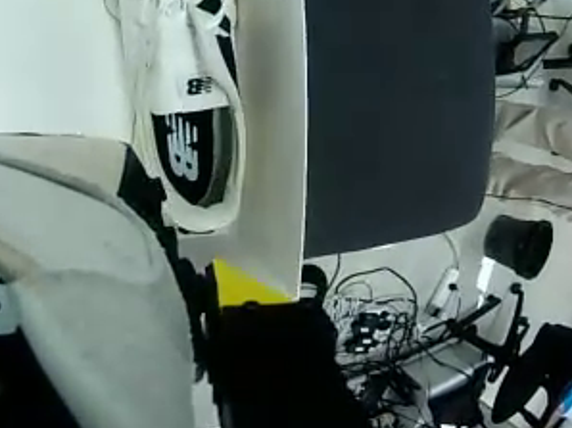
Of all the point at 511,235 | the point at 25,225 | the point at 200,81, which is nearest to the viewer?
the point at 25,225

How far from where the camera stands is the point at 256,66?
30.5cm

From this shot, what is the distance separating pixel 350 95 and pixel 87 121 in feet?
0.88

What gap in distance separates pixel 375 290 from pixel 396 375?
1.323 feet

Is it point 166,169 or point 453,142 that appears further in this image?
point 453,142

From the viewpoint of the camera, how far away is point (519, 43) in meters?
1.09

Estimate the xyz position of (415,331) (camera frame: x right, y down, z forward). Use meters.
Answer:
(0.599, 0.542, 1.715)

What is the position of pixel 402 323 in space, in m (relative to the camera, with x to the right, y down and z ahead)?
(0.517, 0.487, 1.673)

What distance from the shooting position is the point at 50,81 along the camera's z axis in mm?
287

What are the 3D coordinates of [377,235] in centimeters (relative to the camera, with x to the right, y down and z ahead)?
(11.0, 2.9, 48.2)

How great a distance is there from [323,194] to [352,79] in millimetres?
125

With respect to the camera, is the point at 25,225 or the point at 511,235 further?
the point at 511,235

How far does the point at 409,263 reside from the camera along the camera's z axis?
160.2 cm

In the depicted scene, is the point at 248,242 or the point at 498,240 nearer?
the point at 248,242

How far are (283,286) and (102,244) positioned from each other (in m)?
0.22

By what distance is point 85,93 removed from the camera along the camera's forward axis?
30.3 cm

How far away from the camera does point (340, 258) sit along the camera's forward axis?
1441mm

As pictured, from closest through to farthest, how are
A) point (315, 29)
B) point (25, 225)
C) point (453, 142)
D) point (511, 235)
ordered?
point (25, 225)
point (315, 29)
point (453, 142)
point (511, 235)

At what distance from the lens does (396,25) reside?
0.42m

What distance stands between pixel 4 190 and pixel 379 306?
63.38 inches

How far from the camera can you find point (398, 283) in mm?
1604

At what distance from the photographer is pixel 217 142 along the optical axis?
33.0 centimetres

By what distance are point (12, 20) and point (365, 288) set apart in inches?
57.49
